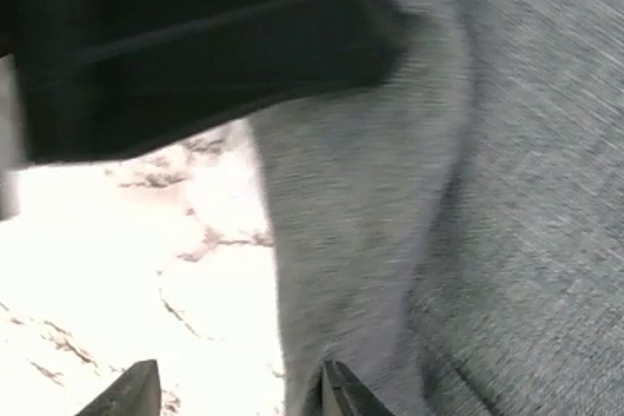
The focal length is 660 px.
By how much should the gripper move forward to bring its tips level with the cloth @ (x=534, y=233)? ~1.6 inches
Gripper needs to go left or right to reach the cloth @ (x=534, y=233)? Right
